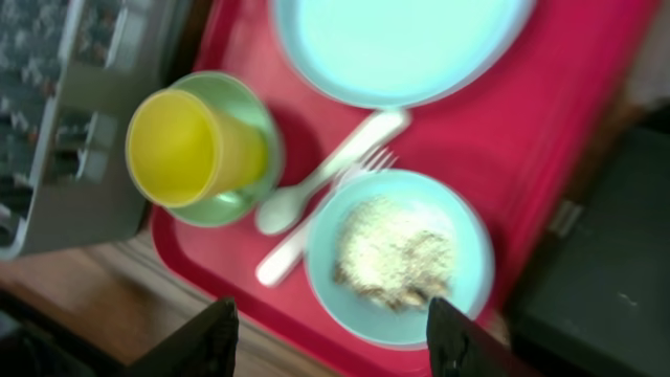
> Suppose a robot drags the red tray at column 494, row 139 a little to the left. Relative to the image, is that away from the centre or toward the centre?
toward the centre
> Which side of the red tray at column 494, row 139 do I nudge, left or right, so it ends up closer to the middle of the image?
right
